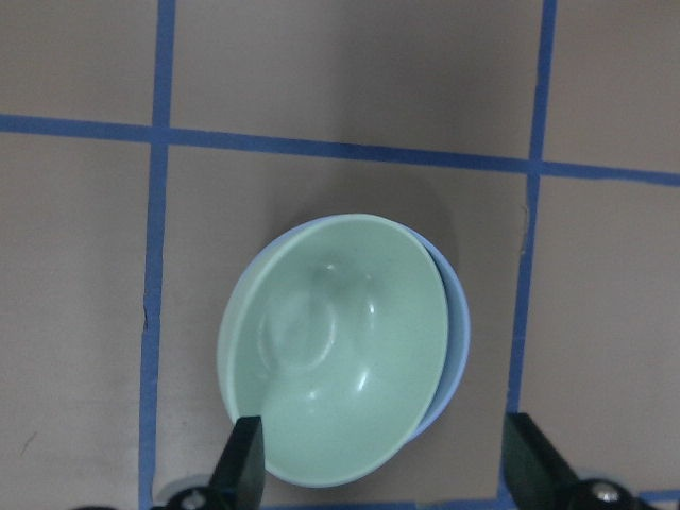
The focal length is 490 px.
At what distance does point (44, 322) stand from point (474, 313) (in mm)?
270

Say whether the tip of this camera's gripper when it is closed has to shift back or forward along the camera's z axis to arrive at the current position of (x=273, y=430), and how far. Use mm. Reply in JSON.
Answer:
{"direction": "forward", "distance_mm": 105}

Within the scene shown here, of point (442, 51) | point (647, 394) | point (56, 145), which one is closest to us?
point (56, 145)

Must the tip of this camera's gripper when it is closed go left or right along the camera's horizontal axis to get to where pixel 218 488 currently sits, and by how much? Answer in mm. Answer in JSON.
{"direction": "left", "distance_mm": 41}

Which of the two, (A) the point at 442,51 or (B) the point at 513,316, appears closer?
(A) the point at 442,51

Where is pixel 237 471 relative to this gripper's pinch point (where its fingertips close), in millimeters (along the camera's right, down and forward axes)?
(-38, -6, -41)

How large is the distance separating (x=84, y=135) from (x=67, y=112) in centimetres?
1.6

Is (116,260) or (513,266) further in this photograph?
(513,266)

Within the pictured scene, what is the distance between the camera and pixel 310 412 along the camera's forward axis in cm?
29.0

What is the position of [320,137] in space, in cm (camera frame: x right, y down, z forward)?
(-1.4, -7.5, 30.8)

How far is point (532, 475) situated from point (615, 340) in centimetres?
27.3

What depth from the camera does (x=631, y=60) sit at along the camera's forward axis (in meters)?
0.338

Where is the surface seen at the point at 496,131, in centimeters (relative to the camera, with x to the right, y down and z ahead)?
(10.2, -8.3, 32.7)

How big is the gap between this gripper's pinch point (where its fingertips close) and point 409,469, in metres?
0.202

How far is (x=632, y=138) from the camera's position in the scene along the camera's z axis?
343 millimetres

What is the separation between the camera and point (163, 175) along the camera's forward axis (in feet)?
0.969

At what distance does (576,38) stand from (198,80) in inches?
9.81

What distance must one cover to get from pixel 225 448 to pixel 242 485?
12 mm

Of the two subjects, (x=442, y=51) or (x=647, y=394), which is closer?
(x=442, y=51)

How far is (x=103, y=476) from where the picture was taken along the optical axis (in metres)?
0.306

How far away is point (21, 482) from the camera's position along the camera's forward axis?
29.8 centimetres

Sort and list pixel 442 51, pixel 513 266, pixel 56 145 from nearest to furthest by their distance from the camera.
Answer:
pixel 56 145
pixel 442 51
pixel 513 266

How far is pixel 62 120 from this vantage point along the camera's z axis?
0.283m

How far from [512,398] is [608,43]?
25.3 cm

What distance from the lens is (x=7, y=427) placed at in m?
0.294

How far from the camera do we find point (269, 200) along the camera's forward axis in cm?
30.6

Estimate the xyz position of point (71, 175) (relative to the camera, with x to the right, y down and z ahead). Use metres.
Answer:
(-0.158, -0.047, 0.287)
